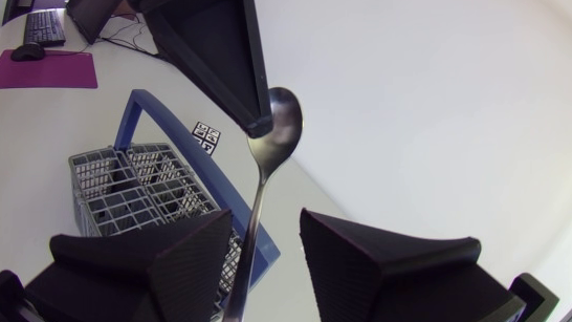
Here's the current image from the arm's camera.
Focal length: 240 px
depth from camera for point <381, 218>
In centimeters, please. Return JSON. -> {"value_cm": 66.7}
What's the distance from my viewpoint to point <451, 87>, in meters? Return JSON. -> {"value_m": 0.521}
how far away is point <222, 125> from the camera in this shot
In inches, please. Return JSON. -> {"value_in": 27.4}
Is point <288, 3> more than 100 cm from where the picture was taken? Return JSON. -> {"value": false}
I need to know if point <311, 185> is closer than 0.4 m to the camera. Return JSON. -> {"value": false}
